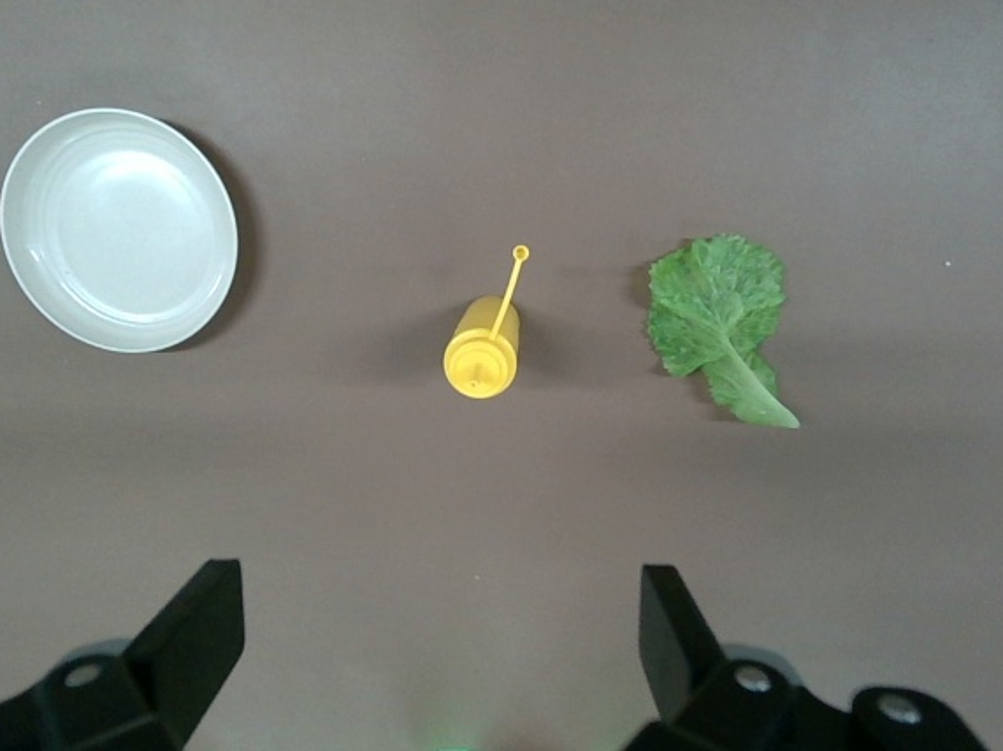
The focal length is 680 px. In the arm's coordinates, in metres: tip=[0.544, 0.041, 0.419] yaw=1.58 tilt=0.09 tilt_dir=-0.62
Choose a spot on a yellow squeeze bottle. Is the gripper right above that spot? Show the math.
Yellow squeeze bottle: at (482, 351)
Spot straight below the gripper: (493, 347)
Error right in the image ≈ -0.007 m
Error up in the image ≈ -0.002 m
Image right, in the arm's axes = (cos(yaw), sin(yaw)) = (cos(1.58), sin(1.58)) = (-0.009, 1.000)
Image up, in the arm's axes = (-sin(yaw), cos(yaw)) = (-1.000, -0.009)
Move = error right * image right + error up * image up = -0.007 * (-0.009, 1.000) + (-0.002) * (-1.000, -0.009) = (0.002, -0.007) m
Goal = tip + move = (0.544, 0.041) + (0.002, -0.007) = (0.546, 0.034) m
Distance to move = sqrt(0.002^2 + (-0.007)^2) = 0.007 m
Lined up (within 0.02 m)? 0.007 < 0.02, so yes
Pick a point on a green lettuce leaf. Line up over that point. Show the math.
Green lettuce leaf: at (717, 286)
Spot straight below the gripper: (493, 347)
Error right in the image ≈ 0.175 m
Error up in the image ≈ 0.021 m
Image right, in the arm's axes = (cos(yaw), sin(yaw)) = (cos(1.58), sin(1.58)) = (-0.009, 1.000)
Image up, in the arm's axes = (-sin(yaw), cos(yaw)) = (-1.000, -0.009)
Move = error right * image right + error up * image up = 0.175 * (-0.009, 1.000) + 0.021 * (-1.000, -0.009) = (-0.023, 0.175) m
Goal = tip + move = (0.544, 0.041) + (-0.023, 0.175) = (0.521, 0.216) m
Distance to move = sqrt((-0.023)^2 + 0.175^2) = 0.177 m
Lined up to begin with (within 0.02 m)? 0.177 >= 0.02, so no
